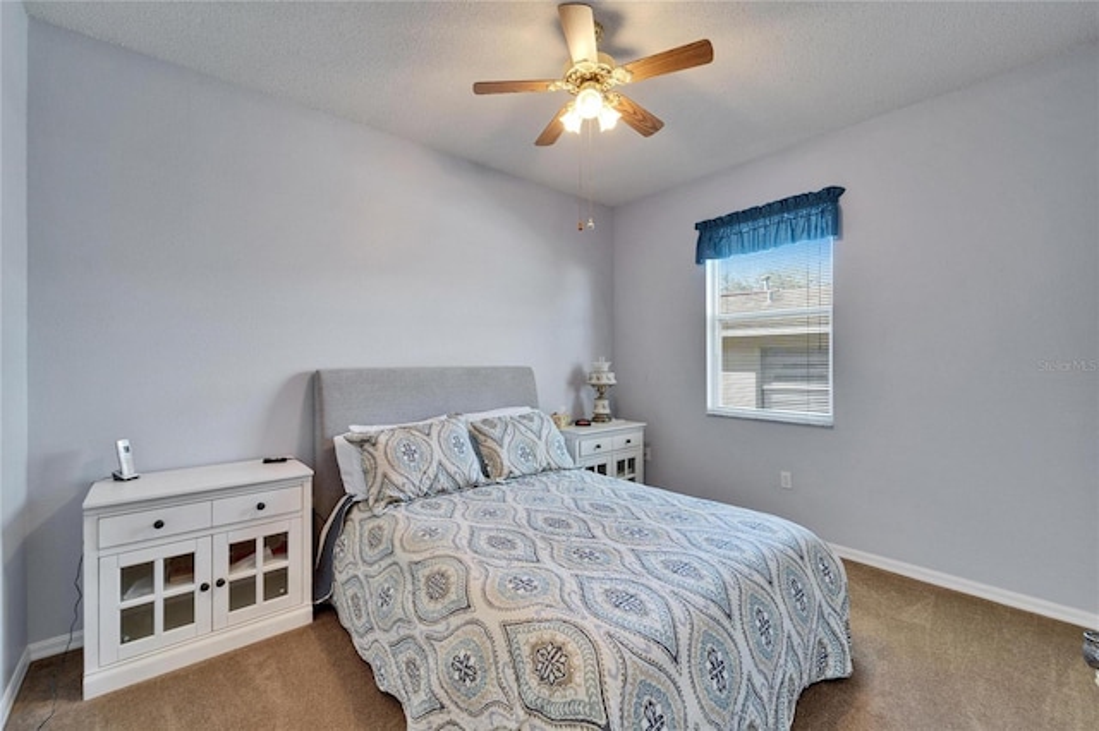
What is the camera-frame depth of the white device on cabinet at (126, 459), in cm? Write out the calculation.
Edge pixels: (117, 439), (129, 481)
True size across the view ≈ 18.6 cm
Size in pixels = √((129 - 117)² + (481 - 439)²) = 44 px
Focal length ≈ 480 px
Depth = focal length × true size / size in pixels = 480 × 18.6 / 44 = 202.9 cm
